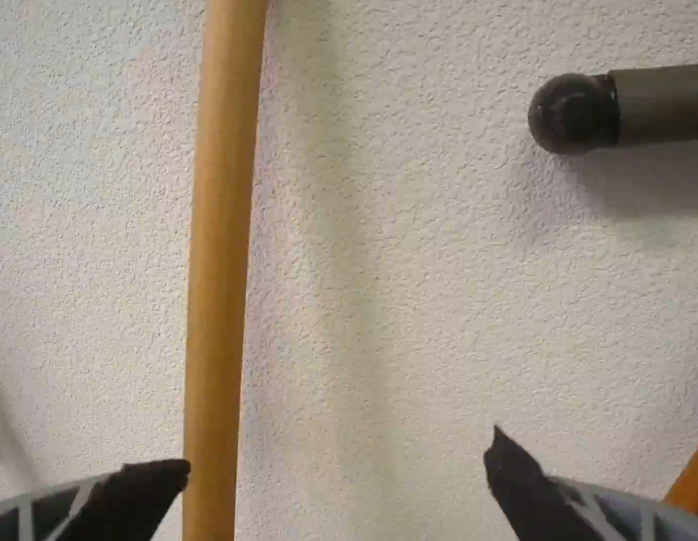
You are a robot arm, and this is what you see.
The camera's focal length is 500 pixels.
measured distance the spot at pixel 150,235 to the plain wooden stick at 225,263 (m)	0.121
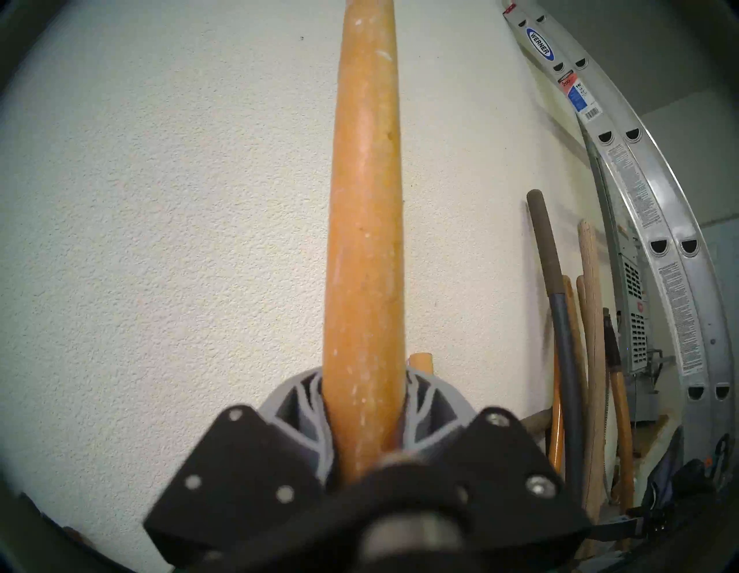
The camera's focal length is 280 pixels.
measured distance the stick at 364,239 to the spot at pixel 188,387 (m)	0.247
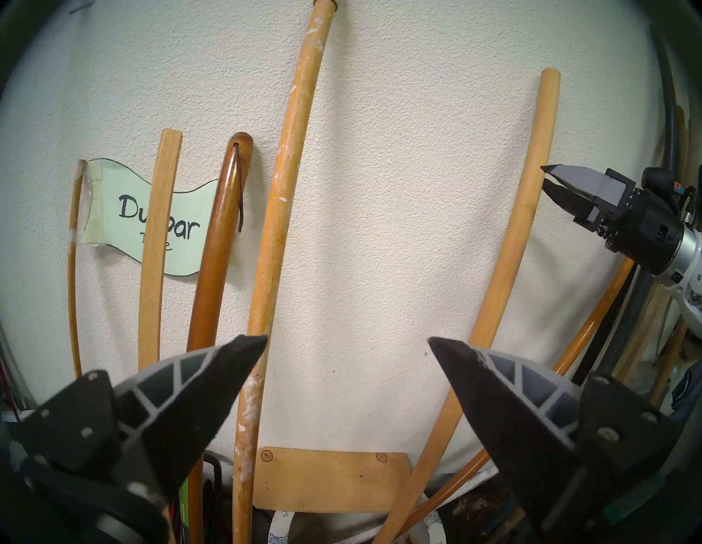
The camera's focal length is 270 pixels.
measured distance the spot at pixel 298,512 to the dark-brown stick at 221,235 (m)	0.566
